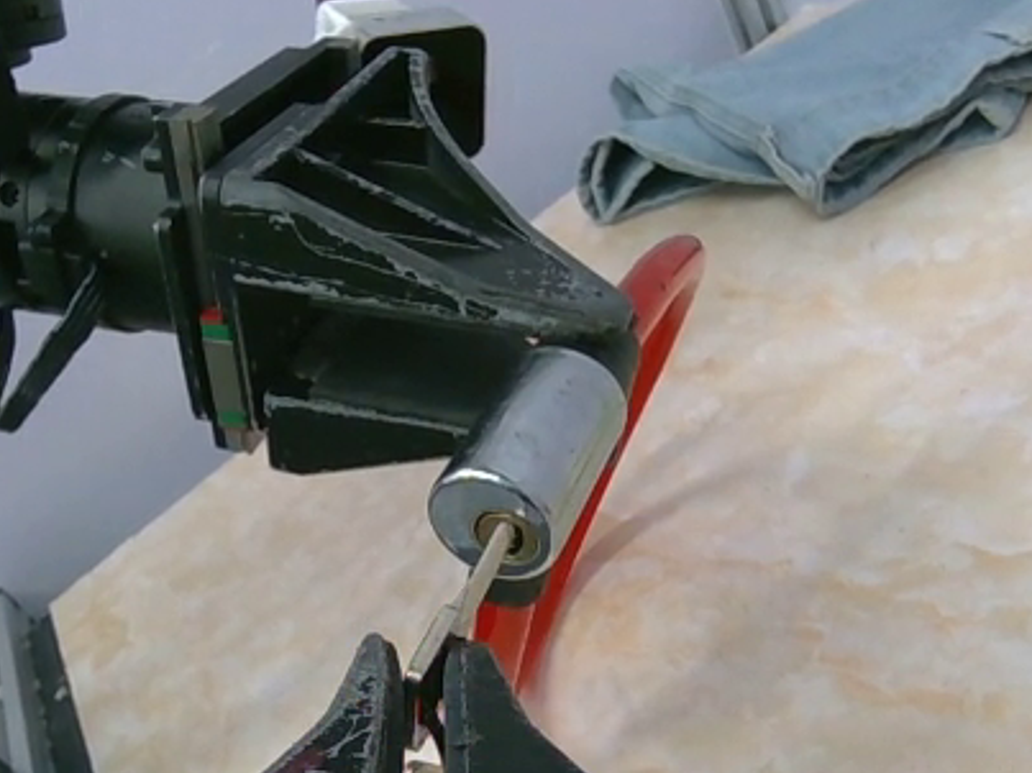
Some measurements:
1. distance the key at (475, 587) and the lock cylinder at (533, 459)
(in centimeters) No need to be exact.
3 centimeters
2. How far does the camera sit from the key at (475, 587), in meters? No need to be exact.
0.16 meters
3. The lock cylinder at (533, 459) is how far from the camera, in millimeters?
172 millimeters
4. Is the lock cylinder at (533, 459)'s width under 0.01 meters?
nope
